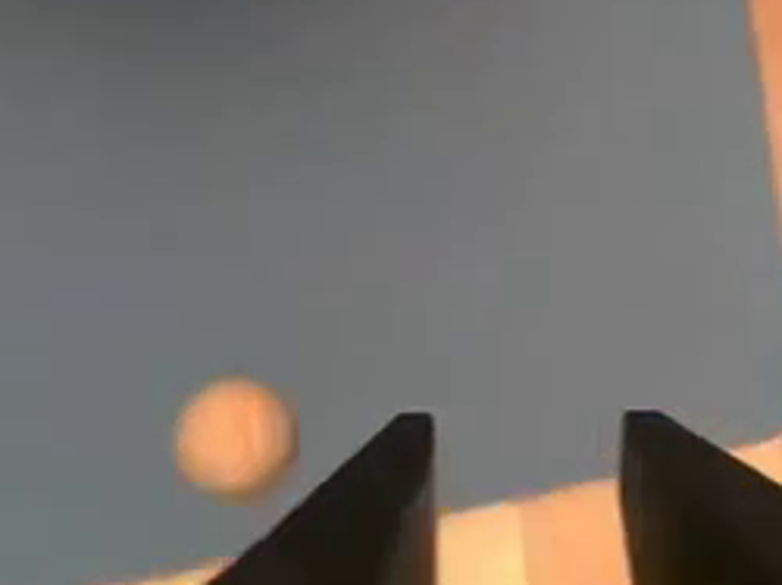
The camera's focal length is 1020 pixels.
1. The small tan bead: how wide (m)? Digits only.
0.026
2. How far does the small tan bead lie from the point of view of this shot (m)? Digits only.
0.217
